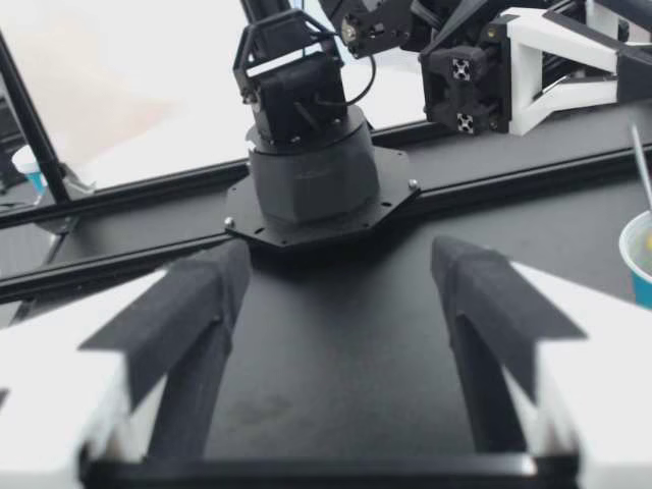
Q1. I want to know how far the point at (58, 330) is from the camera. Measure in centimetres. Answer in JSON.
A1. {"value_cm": 7.7}

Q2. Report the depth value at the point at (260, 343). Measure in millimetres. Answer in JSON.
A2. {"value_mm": 532}

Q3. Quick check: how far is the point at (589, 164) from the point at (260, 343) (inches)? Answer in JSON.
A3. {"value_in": 15.3}

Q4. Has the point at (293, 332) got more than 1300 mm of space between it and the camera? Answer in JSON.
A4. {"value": false}

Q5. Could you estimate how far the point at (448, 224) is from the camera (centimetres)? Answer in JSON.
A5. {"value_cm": 64.0}

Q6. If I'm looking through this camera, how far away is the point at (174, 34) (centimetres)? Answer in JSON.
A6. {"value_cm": 75.8}

